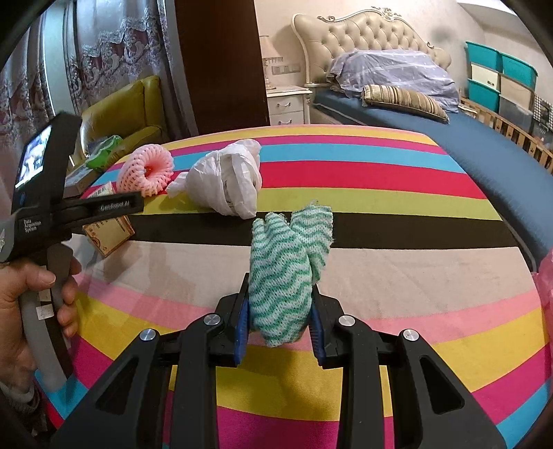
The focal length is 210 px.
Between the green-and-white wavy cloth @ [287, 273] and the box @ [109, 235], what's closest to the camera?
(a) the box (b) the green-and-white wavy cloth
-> (b) the green-and-white wavy cloth
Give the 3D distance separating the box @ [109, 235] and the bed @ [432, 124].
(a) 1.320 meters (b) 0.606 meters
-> (a) 1.320 meters
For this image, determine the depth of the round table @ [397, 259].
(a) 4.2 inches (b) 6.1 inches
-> (b) 6.1 inches
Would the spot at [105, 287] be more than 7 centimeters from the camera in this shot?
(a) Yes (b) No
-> (a) Yes
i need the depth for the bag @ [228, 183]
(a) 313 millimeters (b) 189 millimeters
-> (b) 189 millimeters
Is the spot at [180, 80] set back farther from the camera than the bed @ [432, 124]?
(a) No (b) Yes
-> (b) Yes
